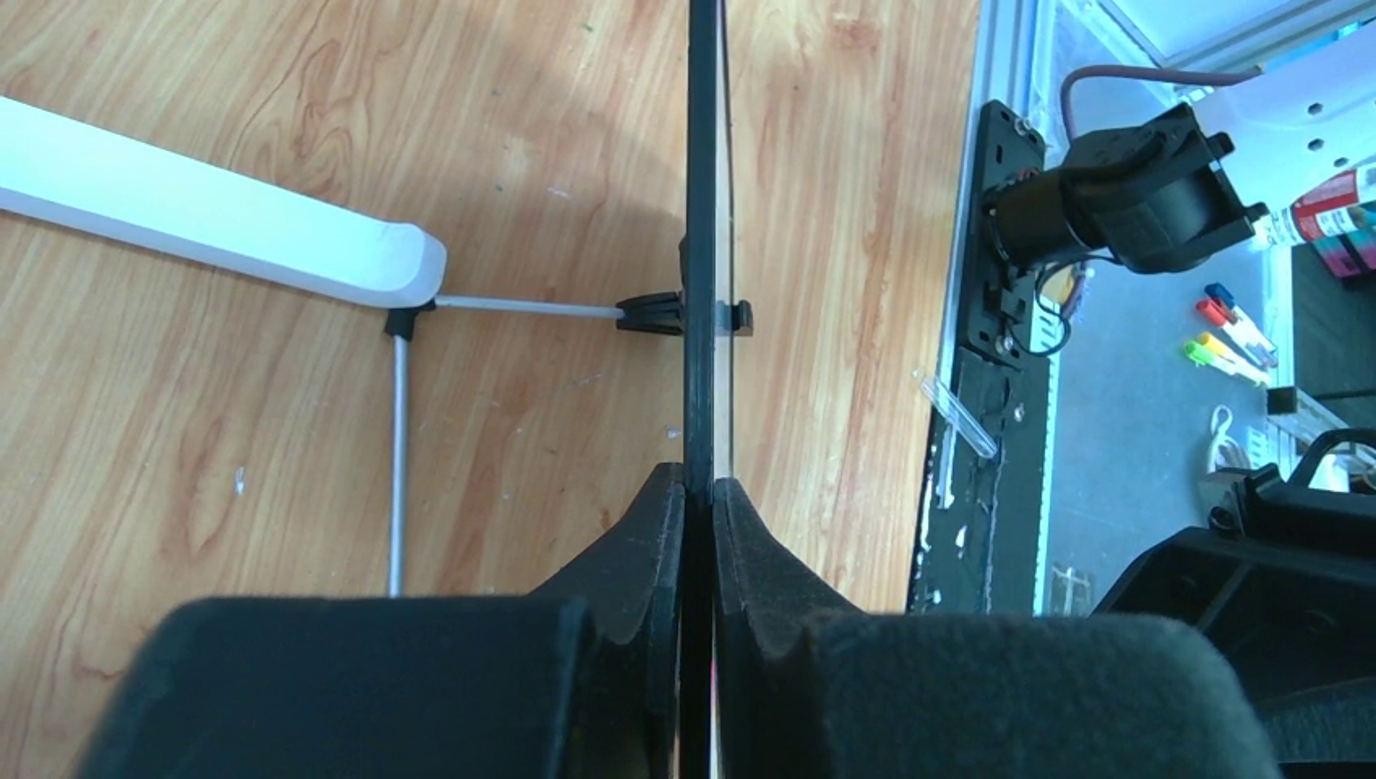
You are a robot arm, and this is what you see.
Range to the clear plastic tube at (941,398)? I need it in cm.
45.9
